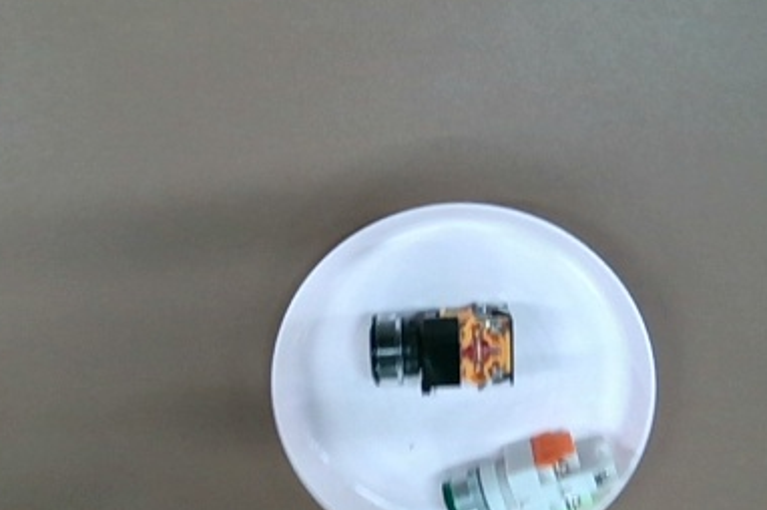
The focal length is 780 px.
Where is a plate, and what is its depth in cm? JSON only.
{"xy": [370, 446], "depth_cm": 41.1}
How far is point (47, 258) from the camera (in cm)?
40.8
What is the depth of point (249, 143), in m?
0.38
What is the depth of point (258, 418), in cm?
41.9
